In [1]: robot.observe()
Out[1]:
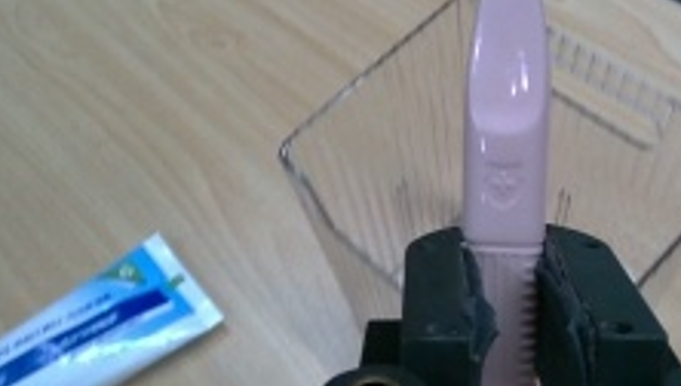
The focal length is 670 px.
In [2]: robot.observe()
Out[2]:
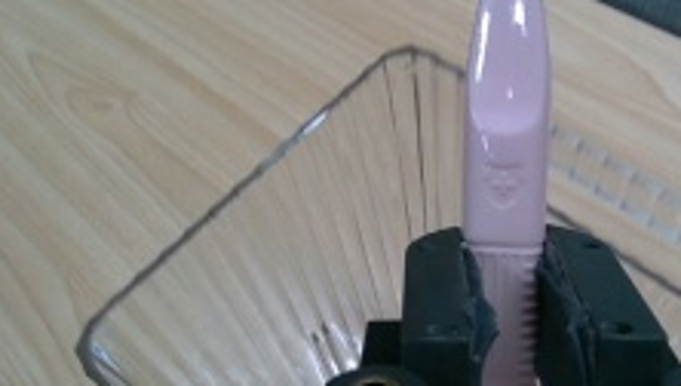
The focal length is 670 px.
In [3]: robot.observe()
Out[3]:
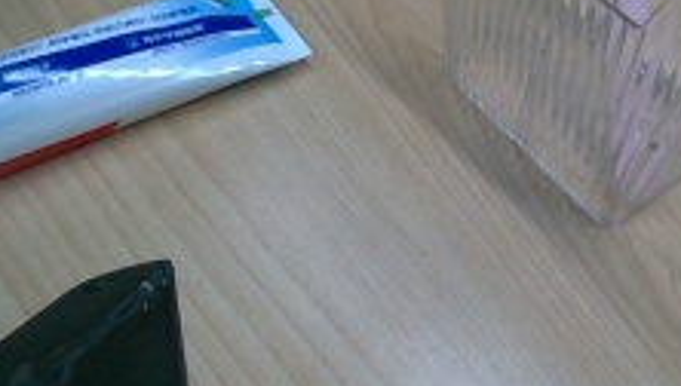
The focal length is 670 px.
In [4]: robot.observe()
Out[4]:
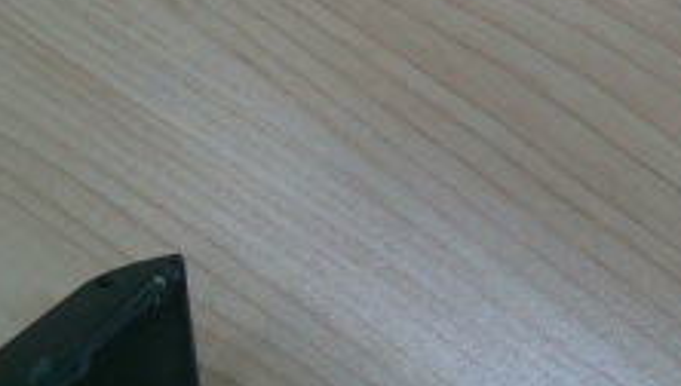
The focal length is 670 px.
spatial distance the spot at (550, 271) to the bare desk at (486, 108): 3.4 centimeters.
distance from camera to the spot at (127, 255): 11.6 centimeters.
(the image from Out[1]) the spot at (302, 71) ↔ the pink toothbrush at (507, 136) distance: 31.0 centimeters.
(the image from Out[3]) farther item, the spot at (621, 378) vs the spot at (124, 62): The spot at (124, 62).
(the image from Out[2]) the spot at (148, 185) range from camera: 29.3 centimeters.
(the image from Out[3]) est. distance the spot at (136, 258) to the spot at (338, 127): 8.8 centimeters.
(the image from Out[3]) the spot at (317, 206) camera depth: 24.6 centimeters.
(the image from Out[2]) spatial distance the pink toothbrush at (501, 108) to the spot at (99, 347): 8.4 centimeters.
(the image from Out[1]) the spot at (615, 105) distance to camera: 20.4 centimeters.
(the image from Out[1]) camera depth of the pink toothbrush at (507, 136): 8.6 centimeters.
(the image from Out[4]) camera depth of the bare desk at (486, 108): 12.2 centimeters.
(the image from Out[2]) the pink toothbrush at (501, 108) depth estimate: 8.5 centimeters.
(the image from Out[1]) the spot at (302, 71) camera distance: 38.8 centimeters.
